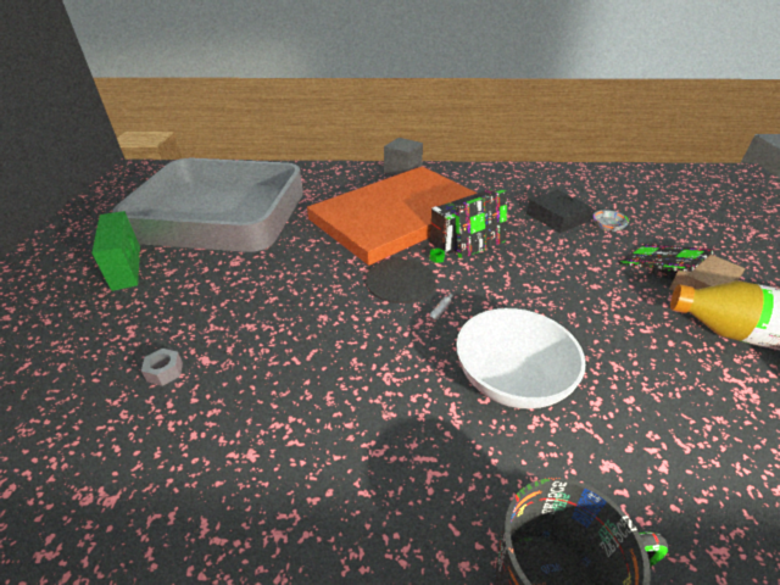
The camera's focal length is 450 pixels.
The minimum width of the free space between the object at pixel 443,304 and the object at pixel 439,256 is 75 mm.
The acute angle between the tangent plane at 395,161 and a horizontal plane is 90°.
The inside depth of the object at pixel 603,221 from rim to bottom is 9 mm.
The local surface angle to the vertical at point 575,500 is 2°.
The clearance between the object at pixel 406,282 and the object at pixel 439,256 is 17 mm.
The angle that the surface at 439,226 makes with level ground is 90°.
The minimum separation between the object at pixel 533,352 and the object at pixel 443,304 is 57 mm.
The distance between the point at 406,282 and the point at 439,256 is 67 mm.
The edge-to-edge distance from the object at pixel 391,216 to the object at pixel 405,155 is 9 mm.
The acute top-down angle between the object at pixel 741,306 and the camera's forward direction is 68°.
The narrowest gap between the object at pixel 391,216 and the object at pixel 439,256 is 35 mm.
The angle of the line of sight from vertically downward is 51°.
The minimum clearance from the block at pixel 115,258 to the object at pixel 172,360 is 155 mm.
